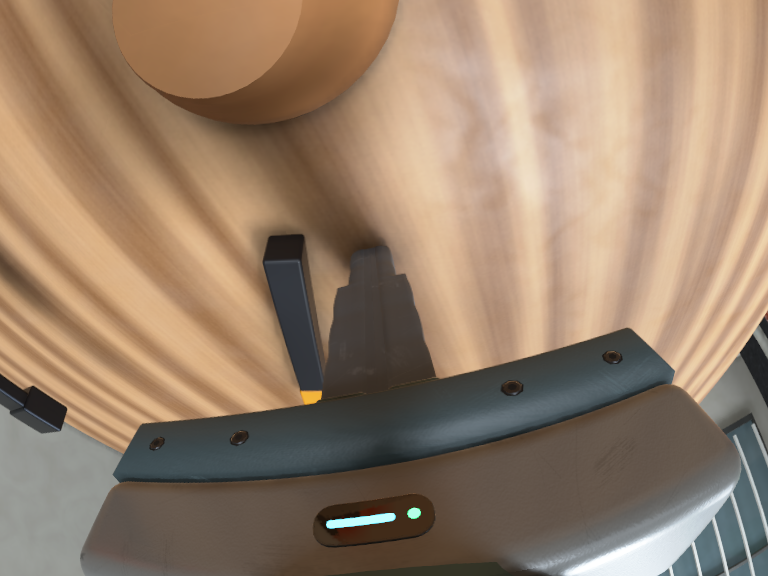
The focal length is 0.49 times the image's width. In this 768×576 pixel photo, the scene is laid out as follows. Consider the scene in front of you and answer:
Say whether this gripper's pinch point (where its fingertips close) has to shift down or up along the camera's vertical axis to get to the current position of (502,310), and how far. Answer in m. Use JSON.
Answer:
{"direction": "down", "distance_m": 0.027}

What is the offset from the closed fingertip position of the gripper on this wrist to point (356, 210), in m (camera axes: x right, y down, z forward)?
(-0.008, -0.028, -0.023)

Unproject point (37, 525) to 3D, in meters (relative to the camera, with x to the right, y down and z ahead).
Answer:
(-2.802, 1.921, 1.640)

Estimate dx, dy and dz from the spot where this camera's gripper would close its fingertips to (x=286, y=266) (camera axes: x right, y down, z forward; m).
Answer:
(-0.042, 0.001, -0.029)

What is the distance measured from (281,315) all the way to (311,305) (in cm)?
1.8

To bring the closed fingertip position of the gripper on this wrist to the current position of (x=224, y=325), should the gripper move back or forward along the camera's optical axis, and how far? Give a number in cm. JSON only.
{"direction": "forward", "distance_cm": 3.4}

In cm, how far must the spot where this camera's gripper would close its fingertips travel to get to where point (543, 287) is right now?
11.8

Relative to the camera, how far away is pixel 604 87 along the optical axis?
138 mm

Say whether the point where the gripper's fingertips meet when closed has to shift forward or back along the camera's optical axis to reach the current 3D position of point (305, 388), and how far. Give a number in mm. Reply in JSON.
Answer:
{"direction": "forward", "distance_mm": 59}

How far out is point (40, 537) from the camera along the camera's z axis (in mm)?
1607

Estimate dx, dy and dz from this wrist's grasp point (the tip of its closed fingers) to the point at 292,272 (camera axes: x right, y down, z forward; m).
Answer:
(-0.040, 0.004, -0.026)

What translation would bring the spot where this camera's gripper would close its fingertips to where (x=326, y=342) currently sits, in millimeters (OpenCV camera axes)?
(-36, 50, 55)

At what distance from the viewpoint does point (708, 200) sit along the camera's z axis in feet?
0.615

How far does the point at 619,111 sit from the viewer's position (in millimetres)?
147

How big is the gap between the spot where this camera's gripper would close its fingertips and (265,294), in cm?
7.1

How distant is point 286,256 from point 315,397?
0.140 metres

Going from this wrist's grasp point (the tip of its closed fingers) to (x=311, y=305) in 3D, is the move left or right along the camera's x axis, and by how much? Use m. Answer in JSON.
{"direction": "left", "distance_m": 0.036}

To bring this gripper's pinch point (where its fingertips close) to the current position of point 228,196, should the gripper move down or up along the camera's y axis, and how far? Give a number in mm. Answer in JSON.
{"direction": "up", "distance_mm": 34}

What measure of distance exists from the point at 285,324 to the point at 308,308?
0.020 m

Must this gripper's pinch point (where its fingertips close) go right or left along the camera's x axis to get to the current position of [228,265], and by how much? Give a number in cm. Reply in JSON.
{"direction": "left", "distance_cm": 8.4}
